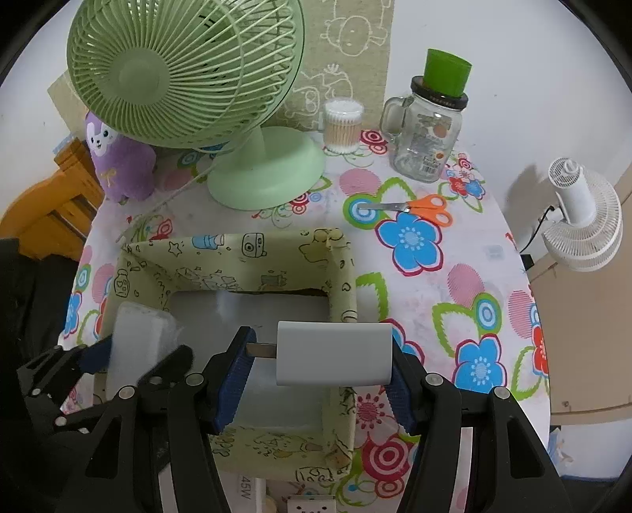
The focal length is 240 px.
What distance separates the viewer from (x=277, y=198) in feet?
0.970

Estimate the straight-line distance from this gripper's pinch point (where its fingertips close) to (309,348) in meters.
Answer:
0.043

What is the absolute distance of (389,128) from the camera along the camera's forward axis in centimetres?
28.3

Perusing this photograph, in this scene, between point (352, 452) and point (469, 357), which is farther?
point (469, 357)

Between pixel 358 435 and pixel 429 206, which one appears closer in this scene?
pixel 358 435

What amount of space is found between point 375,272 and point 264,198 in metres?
0.164

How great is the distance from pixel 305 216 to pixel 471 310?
0.226 metres

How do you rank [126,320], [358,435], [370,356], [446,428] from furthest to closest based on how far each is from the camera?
[358,435]
[126,320]
[370,356]
[446,428]

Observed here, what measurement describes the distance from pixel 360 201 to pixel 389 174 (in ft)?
0.237

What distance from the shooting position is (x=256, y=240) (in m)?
0.160

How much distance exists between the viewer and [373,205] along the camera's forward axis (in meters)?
0.293

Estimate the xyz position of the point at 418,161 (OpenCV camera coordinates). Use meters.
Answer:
(0.138, -0.144, 0.276)

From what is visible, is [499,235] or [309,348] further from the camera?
[499,235]

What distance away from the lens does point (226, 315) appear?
232 mm

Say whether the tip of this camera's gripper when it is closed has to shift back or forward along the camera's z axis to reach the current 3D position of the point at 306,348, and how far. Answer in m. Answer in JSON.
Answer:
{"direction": "back", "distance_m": 0.042}

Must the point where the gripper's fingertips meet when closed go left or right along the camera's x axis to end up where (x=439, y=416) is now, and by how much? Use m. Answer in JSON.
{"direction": "right", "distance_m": 0.036}

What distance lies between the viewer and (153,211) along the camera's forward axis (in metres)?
0.312

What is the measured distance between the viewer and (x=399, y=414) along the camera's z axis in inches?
2.84

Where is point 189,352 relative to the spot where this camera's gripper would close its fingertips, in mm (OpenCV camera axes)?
(-84, 19, 11)

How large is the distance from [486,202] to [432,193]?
9.9cm

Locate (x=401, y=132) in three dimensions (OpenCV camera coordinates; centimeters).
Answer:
(11.4, -18.0, 26.7)

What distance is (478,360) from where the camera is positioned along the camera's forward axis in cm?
20.5

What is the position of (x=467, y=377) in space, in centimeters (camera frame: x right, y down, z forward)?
(16.0, 11.2, 19.9)

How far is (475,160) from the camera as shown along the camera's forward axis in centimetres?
43.0

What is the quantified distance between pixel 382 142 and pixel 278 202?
21.3 cm

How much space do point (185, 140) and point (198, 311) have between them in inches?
6.73

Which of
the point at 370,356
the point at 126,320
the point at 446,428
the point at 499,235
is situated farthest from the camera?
the point at 499,235
